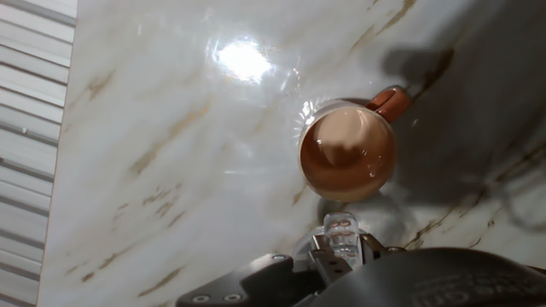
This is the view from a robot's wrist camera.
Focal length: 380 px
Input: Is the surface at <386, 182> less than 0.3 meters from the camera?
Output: no
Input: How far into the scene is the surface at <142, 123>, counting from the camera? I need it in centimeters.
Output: Along the camera's viewing axis, the surface at <142, 123> is 43.4 centimeters out.
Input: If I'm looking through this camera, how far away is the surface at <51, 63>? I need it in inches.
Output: From the lens, the surface at <51, 63> is about 16.9 inches away.
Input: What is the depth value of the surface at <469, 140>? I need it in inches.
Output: The z-distance from the camera to the surface at <469, 140> is 16.5 inches.
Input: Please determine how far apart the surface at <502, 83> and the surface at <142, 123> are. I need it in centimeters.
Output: Measured point to point, the surface at <502, 83> and the surface at <142, 123> are 38.9 centimeters apart.
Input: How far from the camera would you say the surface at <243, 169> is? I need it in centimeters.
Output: Seen from the camera, the surface at <243, 169> lies at a depth of 44.0 centimeters.
